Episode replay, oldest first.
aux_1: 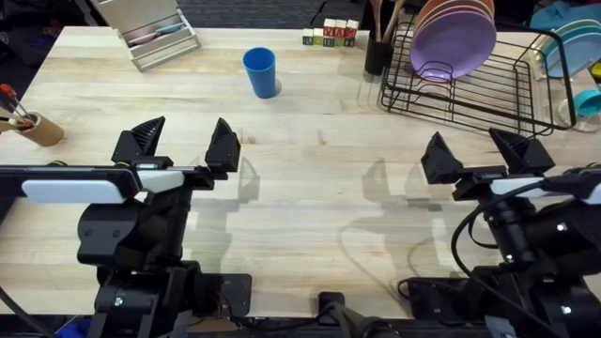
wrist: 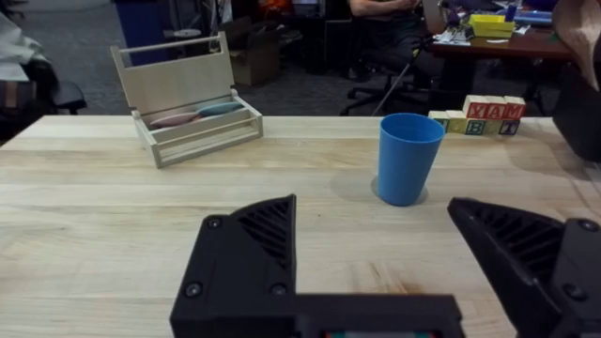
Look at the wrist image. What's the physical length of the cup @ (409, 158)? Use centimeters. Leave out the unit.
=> 12.0
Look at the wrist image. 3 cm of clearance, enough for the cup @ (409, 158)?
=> No
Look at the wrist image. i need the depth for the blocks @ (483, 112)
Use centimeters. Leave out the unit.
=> 58.7
